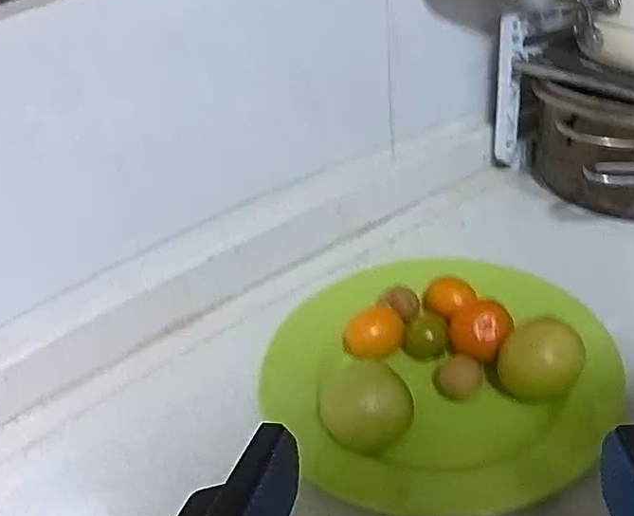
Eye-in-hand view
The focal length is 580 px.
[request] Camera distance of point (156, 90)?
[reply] 37.5 centimetres.
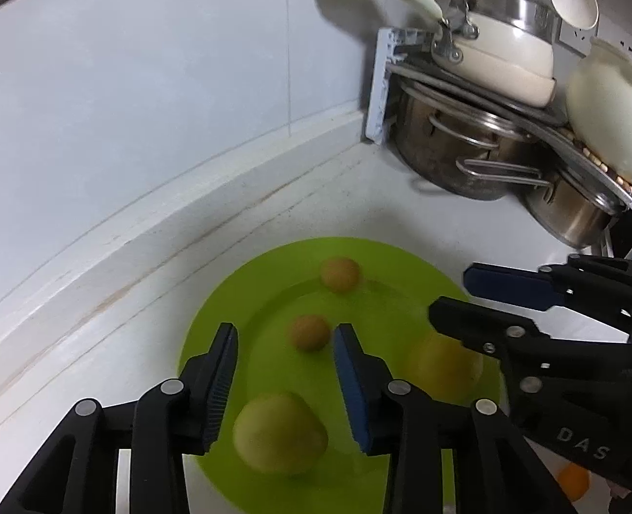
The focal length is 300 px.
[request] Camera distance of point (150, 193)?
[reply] 21.5 centimetres.
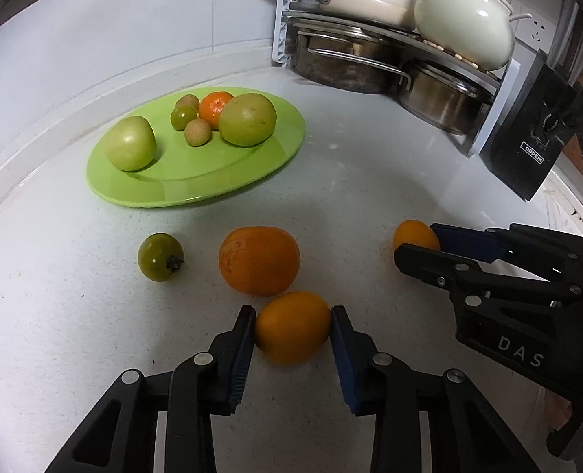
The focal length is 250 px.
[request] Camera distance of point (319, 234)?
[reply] 17.0 centimetres.
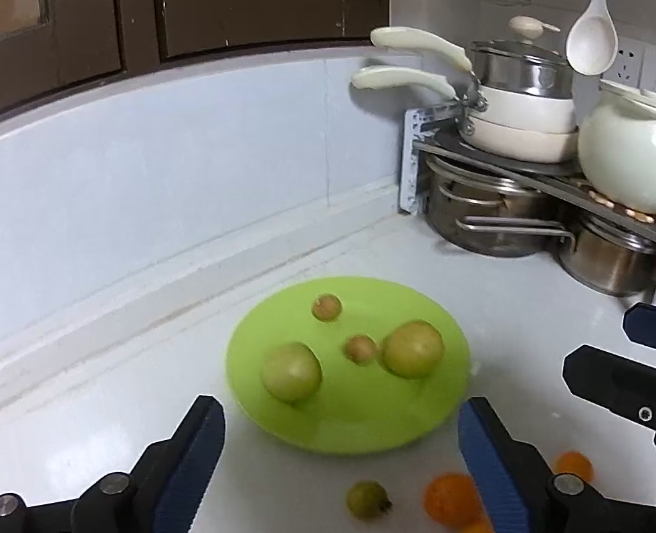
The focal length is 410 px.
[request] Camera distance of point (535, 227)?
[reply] 48.1 centimetres.
